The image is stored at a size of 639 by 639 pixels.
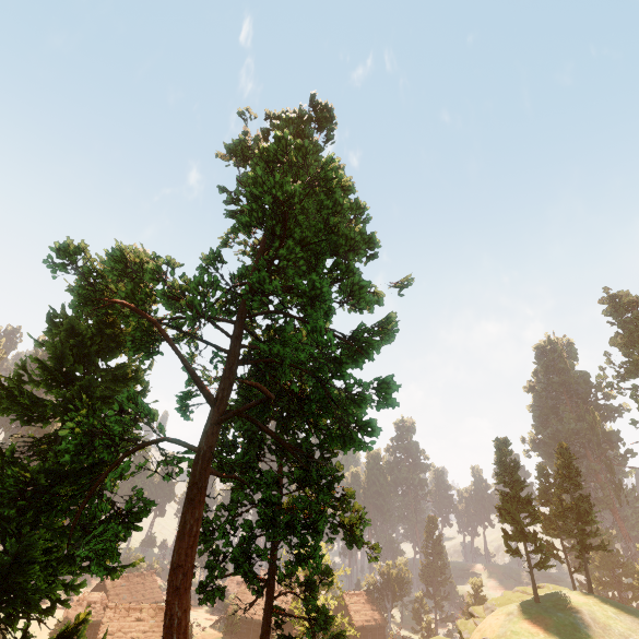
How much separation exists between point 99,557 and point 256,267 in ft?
44.9

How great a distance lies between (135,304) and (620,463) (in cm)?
9925

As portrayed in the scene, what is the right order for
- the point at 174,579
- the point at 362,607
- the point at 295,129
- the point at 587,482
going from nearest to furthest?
the point at 174,579
the point at 295,129
the point at 362,607
the point at 587,482

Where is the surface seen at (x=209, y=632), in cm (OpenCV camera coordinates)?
(-2124, 5994, 6541)

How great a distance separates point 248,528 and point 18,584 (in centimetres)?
943

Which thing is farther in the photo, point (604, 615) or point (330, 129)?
point (604, 615)

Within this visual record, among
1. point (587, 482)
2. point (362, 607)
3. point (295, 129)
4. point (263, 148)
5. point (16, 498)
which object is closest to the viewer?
point (16, 498)

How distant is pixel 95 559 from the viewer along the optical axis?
1127 cm

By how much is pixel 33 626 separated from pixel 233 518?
230 ft

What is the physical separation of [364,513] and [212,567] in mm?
8266

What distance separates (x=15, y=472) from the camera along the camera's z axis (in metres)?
12.2

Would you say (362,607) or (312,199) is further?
(362,607)

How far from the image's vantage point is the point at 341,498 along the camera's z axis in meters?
21.8

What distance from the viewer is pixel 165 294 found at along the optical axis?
14.6 metres

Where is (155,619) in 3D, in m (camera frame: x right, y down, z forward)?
(-25.07, 45.74, 51.89)

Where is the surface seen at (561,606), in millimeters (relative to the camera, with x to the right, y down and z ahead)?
(24037, 28522, 34997)

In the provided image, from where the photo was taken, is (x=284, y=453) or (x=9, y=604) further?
(x=284, y=453)

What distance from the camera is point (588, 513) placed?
42.4m

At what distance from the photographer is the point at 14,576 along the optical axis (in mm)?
12304

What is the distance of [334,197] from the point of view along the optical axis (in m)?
16.5

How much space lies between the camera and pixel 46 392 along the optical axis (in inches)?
764

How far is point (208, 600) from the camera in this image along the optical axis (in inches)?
673

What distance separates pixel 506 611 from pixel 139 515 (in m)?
40.1
